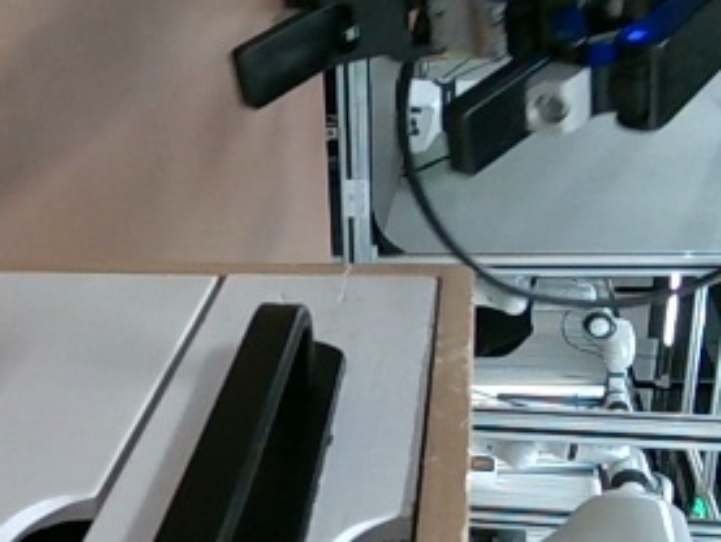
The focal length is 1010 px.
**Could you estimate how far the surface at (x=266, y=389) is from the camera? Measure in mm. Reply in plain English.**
The z-distance from the camera to the surface at (x=266, y=389) is 250 mm.

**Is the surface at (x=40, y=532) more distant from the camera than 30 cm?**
No

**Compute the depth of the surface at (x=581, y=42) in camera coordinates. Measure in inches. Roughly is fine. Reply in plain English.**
The distance between the lens and the surface at (x=581, y=42) is 15 in.

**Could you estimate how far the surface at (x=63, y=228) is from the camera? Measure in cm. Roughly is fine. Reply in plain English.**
The distance between the lens and the surface at (x=63, y=228) is 52 cm.

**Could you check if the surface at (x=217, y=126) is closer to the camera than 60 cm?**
No

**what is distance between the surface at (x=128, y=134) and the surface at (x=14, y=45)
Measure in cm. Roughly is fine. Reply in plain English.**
The distance of the surface at (x=128, y=134) from the surface at (x=14, y=45) is about 17 cm.

